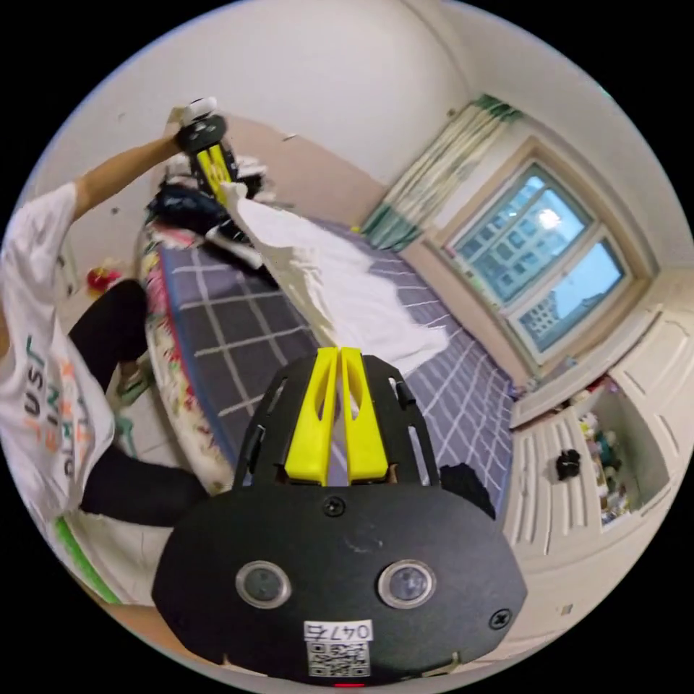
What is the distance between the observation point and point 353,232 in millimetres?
2759

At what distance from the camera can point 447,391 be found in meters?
1.61

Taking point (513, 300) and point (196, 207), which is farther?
point (513, 300)

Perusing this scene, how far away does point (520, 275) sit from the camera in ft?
7.28

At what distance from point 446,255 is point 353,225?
153.2cm

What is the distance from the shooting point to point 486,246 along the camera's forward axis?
2.42m

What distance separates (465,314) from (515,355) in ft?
3.11

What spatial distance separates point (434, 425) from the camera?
4.203 feet

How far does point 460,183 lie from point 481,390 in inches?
111.79

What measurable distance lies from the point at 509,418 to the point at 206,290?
10.236 feet

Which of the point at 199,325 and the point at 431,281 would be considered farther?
the point at 431,281

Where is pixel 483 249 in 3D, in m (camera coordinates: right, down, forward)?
(2.041, -1.568, 2.464)

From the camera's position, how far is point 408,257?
2.99 m

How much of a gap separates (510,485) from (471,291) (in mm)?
2444

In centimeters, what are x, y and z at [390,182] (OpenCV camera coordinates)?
(61.7, -257.5, 240.4)

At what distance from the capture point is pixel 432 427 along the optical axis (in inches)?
49.58

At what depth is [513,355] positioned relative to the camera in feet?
7.66

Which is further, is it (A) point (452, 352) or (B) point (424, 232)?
(B) point (424, 232)

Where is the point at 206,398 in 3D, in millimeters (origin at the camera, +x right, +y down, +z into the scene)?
(-563, 179, 668)

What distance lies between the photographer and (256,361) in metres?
0.88

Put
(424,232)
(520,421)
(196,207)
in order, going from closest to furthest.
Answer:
(196,207) < (520,421) < (424,232)

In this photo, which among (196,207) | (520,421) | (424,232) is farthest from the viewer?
(424,232)

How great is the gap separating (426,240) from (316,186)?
176.7 cm
